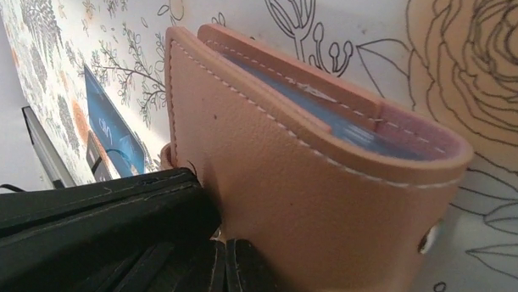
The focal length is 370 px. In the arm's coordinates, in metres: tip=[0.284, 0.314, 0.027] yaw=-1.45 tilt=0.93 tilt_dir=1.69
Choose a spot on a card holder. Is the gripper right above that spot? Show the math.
Card holder: pixel (335, 198)
Where the gripper would land: (284, 229)
Error right in the image: about 0.029 m
Error up in the image: about 0.036 m
Image right, in the arm's axes = (cos(yaw), sin(yaw)) = (cos(-1.45), sin(-1.45)) = (0.121, -0.993)
Image up, in the arm's axes = (-sin(yaw), cos(yaw)) = (0.993, 0.121)
Move = error right * image right + error up * image up = 0.029 * (0.121, -0.993) + 0.036 * (0.993, 0.121) = (0.039, -0.024) m
Goal = tip + move = (0.284, 0.314) + (0.039, -0.024) = (0.323, 0.290) m
Distance to move = sqrt(0.039^2 + (-0.024)^2) = 0.046 m
Lined up (within 0.02 m)? 0.046 >= 0.02, so no
